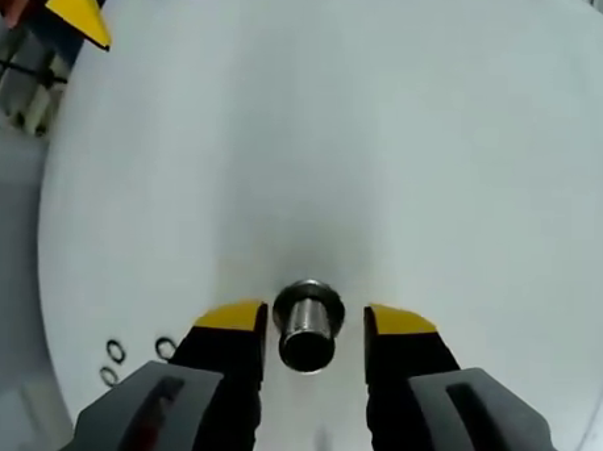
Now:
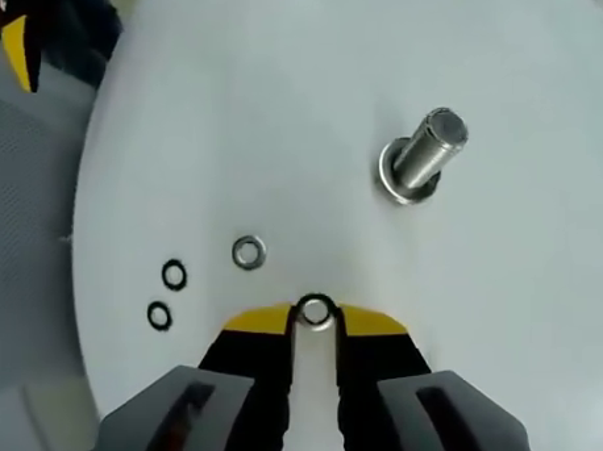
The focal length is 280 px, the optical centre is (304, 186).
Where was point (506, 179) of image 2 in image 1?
[439, 306]
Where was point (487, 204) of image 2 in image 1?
hidden
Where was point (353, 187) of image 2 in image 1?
hidden
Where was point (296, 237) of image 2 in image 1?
hidden
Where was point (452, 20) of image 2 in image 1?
[429, 74]
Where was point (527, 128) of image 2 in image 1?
[492, 236]
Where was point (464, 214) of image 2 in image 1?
hidden
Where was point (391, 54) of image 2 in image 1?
[329, 138]
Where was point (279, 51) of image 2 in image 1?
[199, 132]
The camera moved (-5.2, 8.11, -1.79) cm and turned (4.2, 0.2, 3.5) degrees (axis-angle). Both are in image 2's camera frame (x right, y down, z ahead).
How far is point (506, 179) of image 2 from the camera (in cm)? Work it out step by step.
Match in image 1: (439, 306)
Lens distortion: too large to triangulate
Depth by eye ≈ 15.4 cm
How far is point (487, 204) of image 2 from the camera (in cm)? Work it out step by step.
Match in image 1: hidden, so can't triangulate
Depth by eye ≈ 14.9 cm
